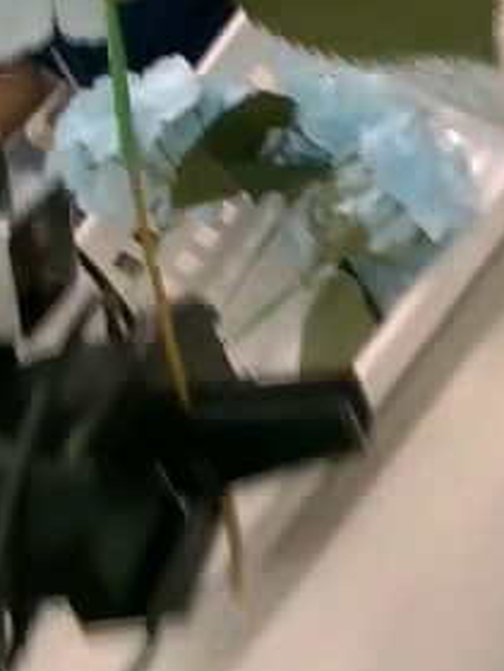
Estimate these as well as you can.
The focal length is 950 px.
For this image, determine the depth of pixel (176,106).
About 575 millimeters.

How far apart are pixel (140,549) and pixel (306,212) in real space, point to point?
About 344 millimeters.

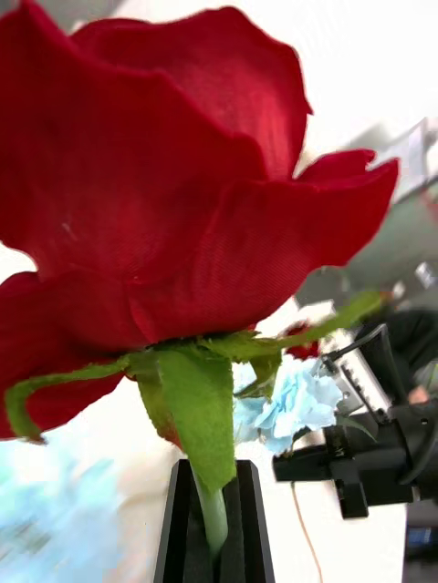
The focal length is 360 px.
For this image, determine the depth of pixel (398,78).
About 2863 millimeters.

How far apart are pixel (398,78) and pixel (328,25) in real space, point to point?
About 1088 millimeters.

